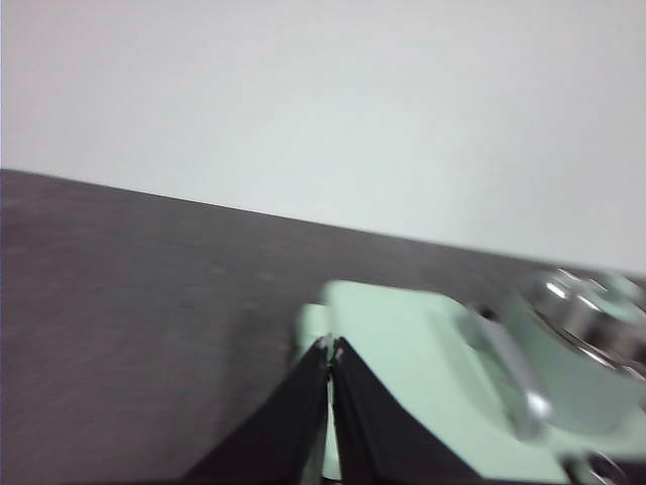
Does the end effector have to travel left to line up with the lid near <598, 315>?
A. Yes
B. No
B
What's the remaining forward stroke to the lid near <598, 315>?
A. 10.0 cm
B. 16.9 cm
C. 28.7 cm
C
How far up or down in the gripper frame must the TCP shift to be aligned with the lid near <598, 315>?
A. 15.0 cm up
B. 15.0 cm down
B
